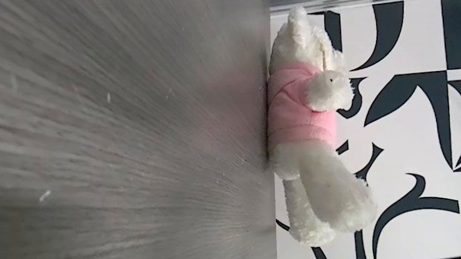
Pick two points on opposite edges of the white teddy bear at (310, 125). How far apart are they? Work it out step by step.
Actual size: about 28.6 cm
Endpoints: (288, 17), (334, 236)
Apparent size = sqrt((334 - 288)^2 + (236 - 17)^2) = 224 px
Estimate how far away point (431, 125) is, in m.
0.685
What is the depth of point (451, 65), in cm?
68.8
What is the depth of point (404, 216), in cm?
67.8
